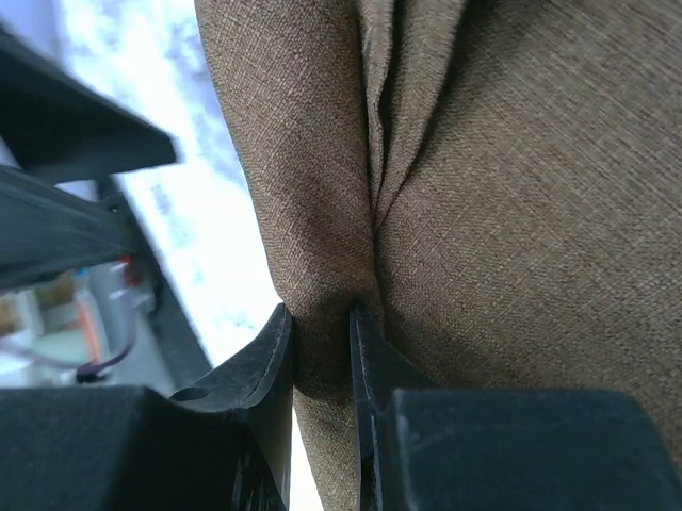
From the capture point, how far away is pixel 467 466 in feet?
0.100

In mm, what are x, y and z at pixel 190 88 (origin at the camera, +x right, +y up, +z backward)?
(-87, 96, -235)

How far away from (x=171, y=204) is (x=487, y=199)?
0.856 feet

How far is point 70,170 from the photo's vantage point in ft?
0.629

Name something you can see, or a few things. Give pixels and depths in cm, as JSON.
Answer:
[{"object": "napkin", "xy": [512, 213], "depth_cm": 10.1}]

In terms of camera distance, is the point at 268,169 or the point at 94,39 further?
the point at 94,39

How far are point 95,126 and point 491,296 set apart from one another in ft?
0.583

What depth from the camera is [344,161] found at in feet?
0.399

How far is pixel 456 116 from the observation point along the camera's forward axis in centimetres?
10.5

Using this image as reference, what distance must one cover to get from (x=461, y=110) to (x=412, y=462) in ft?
0.305

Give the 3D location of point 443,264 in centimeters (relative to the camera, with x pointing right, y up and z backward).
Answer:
(2.9, -0.2, -12.0)

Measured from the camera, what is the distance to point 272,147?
0.118 metres

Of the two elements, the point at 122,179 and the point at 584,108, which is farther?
the point at 122,179

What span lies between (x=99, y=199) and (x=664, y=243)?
0.512m

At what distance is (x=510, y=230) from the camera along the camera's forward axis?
0.337ft

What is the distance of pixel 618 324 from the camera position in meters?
0.088

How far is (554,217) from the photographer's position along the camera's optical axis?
0.308 feet

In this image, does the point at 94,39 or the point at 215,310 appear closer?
the point at 215,310
